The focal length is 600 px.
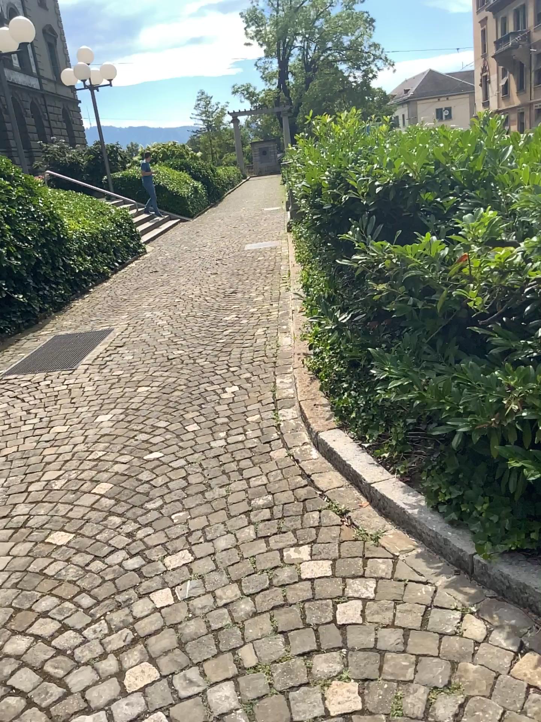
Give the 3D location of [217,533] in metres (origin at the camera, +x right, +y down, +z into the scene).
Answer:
(-0.22, 0.74, 2.47)

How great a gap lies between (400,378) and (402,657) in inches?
39.8

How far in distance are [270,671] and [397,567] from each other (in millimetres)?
597

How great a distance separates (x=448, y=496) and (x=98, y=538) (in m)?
1.44

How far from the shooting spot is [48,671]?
187 cm

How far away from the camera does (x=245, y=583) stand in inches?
84.5

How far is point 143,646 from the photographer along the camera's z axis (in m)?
1.91

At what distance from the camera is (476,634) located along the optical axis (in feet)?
5.72

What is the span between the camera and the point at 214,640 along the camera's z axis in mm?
1897

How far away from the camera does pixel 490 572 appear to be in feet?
6.50

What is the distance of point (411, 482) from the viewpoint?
247 cm

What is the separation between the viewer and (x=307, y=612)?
195 centimetres

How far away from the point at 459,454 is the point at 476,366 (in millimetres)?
369

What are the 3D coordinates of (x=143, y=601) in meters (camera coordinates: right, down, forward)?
(-0.45, 0.88, 2.13)

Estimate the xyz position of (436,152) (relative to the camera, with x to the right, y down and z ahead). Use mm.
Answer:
(709, -849, 2539)

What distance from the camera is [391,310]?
8.85 feet

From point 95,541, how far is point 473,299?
1798 millimetres
